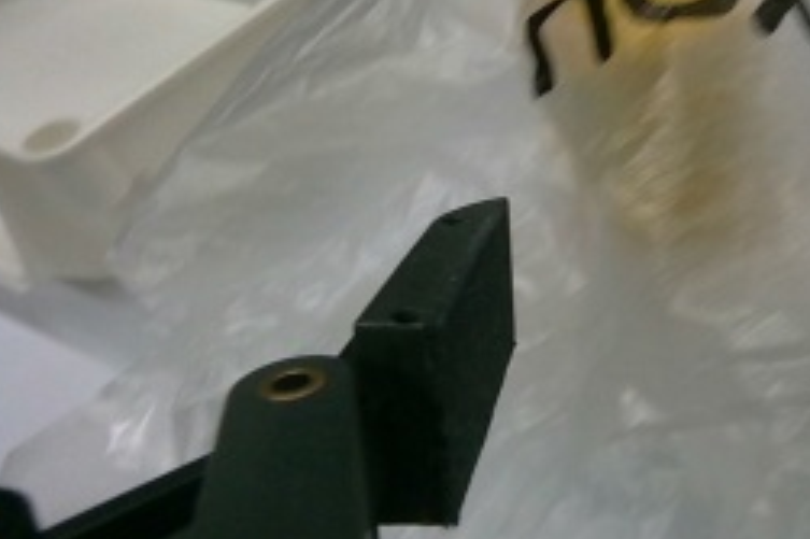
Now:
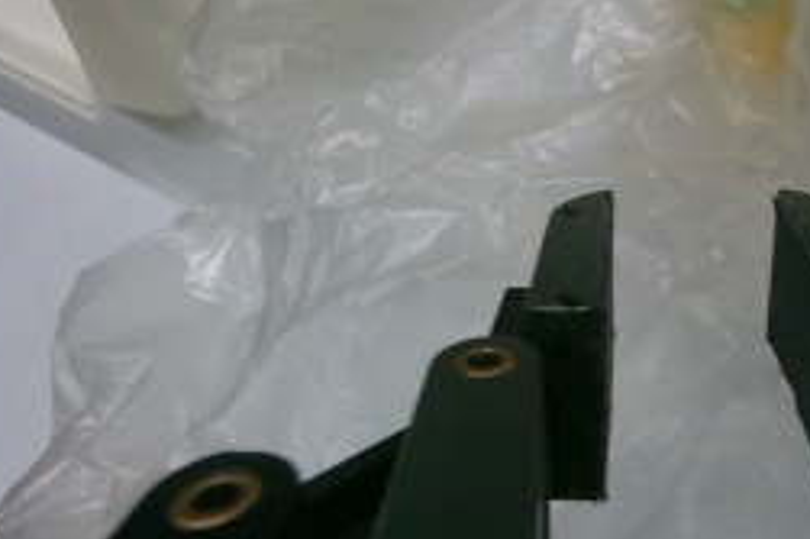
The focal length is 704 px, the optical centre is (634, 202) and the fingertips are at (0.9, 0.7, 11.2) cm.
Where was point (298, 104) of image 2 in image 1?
[210, 287]
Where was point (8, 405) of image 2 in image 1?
out of view
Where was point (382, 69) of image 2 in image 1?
[285, 251]
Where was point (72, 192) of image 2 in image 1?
[1, 366]
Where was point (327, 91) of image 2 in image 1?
[236, 275]
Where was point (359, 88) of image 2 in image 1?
[265, 269]
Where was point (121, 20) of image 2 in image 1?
[54, 210]
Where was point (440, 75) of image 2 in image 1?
[335, 257]
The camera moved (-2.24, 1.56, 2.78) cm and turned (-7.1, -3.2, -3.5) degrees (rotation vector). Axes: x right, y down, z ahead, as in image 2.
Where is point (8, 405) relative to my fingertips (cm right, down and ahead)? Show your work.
Same point in image 1: out of view, so can't triangulate
Estimated depth ≈ 18.4 cm
Right of the camera ≈ -16.5 cm
Down from the camera ≈ 5.4 cm
Offset = (right, down, depth) - fingertips = (-16.5, 5.4, 18.4) - (0.9, 0.7, 11.2) = (-17.4, 4.7, 7.2) cm
Is that point where the fingertips would close? no
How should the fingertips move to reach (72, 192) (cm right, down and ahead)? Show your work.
Same point in image 1: (1, 366)
Lens distortion: small
Without the rotation = (1, 366) rotated by (7.1, 3.2, 3.5) degrees = (73, 236)
Disparity in y = 236 - 192 = 44 px
Pixels from centre = 236 - 202 = 34 px
Depth = (focal length * move down - pixels from centre * move ahead) / disparity = (704 * 1.56 - 34 * 2.78) / 44 = (1098.24 - 94.52) / 44 = 1003.72 / 44 = 22.8 cm
Right of the camera ≈ -18.4 cm
Down from the camera ≈ -0.3 cm
Offset = (right, down, depth) - fingertips = (-18.4, -0.3, 22.8) - (0.9, 0.7, 11.2) = (-19.3, -1.0, 11.6) cm
Is that point where the fingertips would close? no
